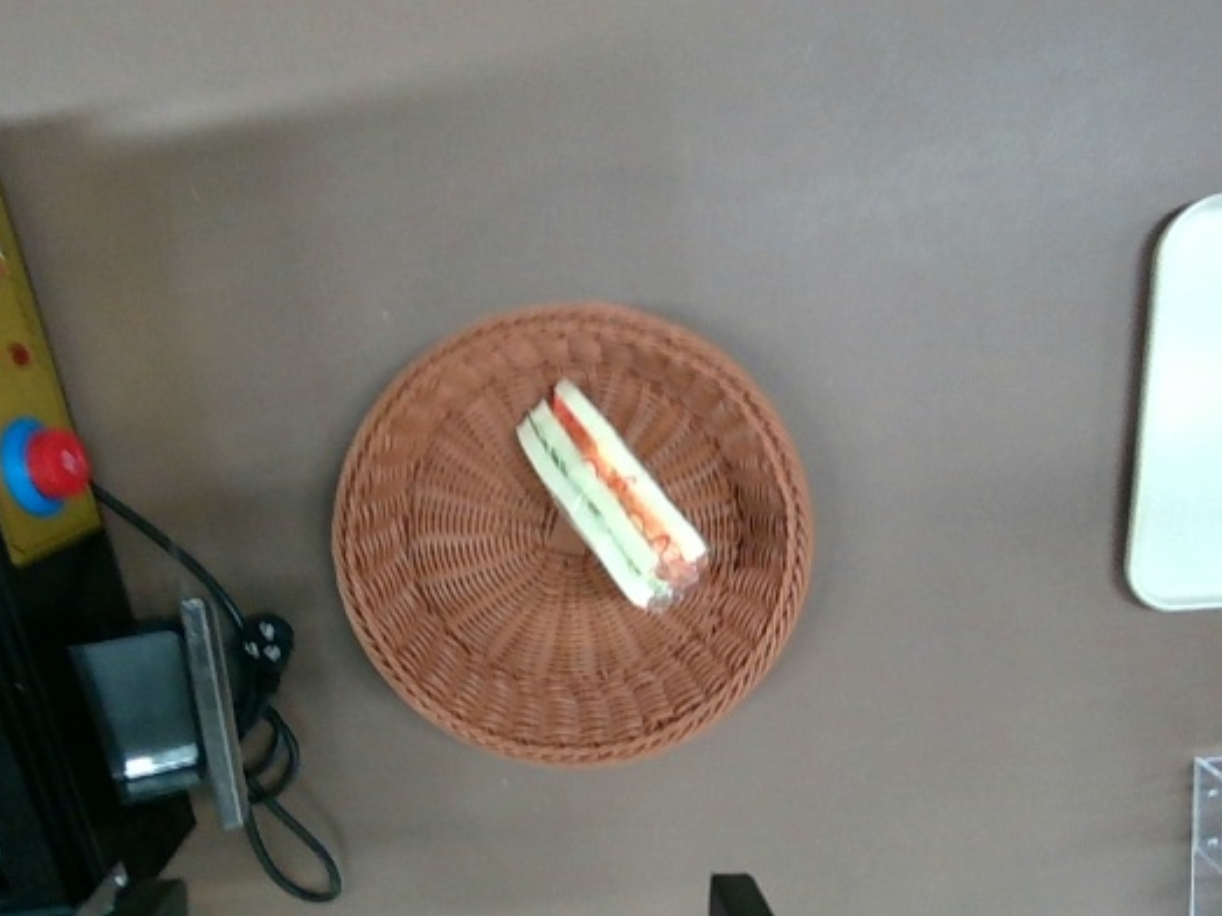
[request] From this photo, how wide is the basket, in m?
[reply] 0.29
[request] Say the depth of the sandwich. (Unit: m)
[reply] 0.51
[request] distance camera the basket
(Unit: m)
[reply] 0.60
